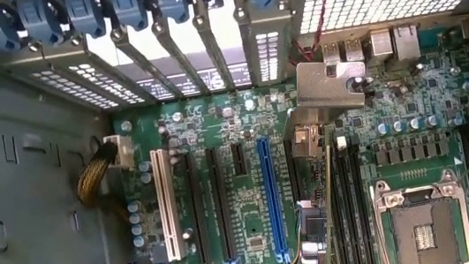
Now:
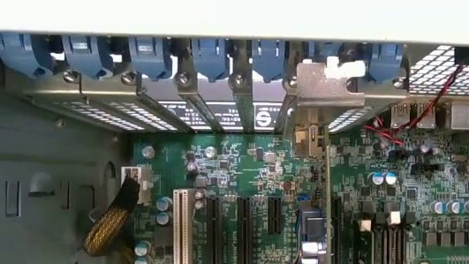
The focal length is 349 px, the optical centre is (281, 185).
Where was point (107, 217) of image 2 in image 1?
[90, 167]
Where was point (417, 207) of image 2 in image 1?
[365, 133]
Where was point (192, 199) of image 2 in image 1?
[167, 156]
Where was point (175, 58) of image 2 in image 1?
[107, 20]
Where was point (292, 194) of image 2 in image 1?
[253, 141]
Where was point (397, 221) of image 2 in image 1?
[344, 144]
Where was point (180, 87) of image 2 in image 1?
[116, 42]
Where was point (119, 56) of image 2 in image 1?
[67, 26]
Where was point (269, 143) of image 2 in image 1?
[226, 100]
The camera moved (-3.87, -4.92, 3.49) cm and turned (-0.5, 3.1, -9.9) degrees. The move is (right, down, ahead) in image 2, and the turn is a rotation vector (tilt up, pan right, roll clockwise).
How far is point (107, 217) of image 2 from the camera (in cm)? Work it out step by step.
In image 1: (90, 167)
Lens distortion: small
With the camera's turn undone = (90, 167) rotated by (0.5, -3.1, 9.9) degrees = (71, 128)
Shift in y = 128 − 217 = -89 px
Pixels from centre = 128 − 185 = -57 px
Depth = (focal length × move down − pixels from centre × move ahead) / shift = (349 × (-4.92) − (-57) × 3.49) / (-89) = (-1717.08 − (-198.93)) / (-89) = -1518.15 / (-89) = 17.1 cm
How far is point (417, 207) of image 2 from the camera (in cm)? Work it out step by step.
In image 1: (365, 133)
Lens distortion: small
With the camera's turn undone = (365, 133) rotated by (0.5, -3.1, 9.9) degrees = (353, 144)
Shift in x = 353 − 417 = -64 px
Pixels from centre = 353 − 281 = 72 px
Depth = (focal length × move right − pixels from centre × move ahead) / shift = (349 × (-3.87) − 72 × 3.49) / (-64) = (-1350.63 − 251.28) / (-64) = -1601.91 / (-64) = 25.0 cm
